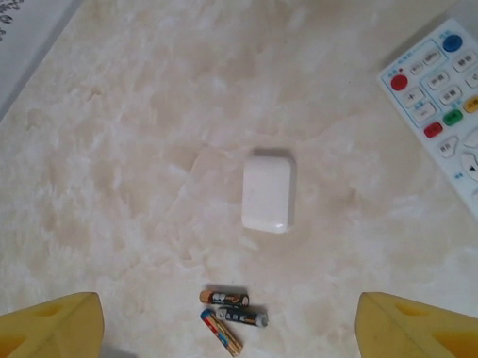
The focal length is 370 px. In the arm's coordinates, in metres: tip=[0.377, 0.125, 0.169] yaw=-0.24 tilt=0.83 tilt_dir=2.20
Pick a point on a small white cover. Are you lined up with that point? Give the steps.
Small white cover: at (268, 191)
Where the gripper would land if lowered vertically: (401, 240)
Error right in the image ≈ -0.085 m
Error up in the image ≈ 0.028 m
Image right, in the arm's axes = (cos(yaw), sin(yaw)) = (cos(-0.24), sin(-0.24)) = (0.971, -0.238)
Image up, in the arm's axes = (-sin(yaw), cos(yaw)) = (0.238, 0.971)
Move = error right · image right + error up · image up = -0.085 · (0.971, -0.238) + 0.028 · (0.238, 0.971) = (-0.076, 0.047) m
Goal = tip + move = (0.377, 0.125) + (-0.076, 0.047) = (0.301, 0.172) m
Distance to move = √((-0.076)² + 0.047²) = 0.089 m
Lined up (within 0.02 m)? 0.089 ≥ 0.02, so no
